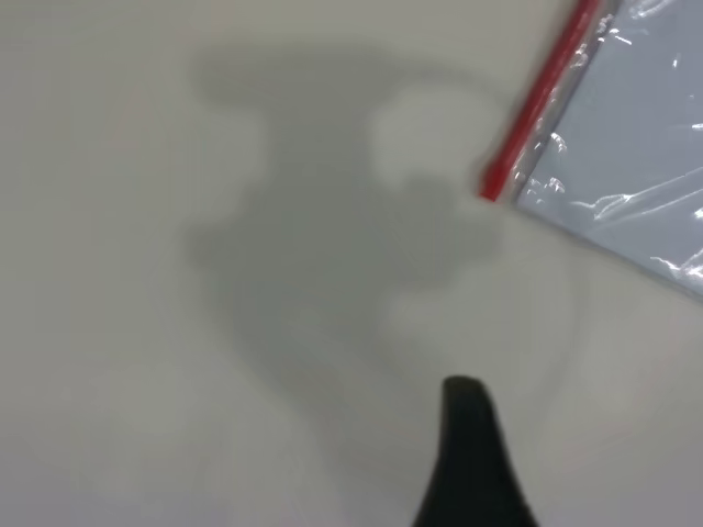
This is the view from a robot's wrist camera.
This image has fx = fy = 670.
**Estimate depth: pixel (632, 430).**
roughly 0.387 metres

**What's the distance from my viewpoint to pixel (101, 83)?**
roughly 0.328 metres

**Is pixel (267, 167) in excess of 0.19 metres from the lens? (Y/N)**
Y

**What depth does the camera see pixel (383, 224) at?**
roughly 0.351 metres

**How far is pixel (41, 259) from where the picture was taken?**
roughly 0.349 metres

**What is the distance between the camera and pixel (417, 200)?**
roughly 0.348 metres

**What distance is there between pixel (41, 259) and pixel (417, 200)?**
roughly 0.196 metres

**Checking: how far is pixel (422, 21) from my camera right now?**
roughly 0.324 metres

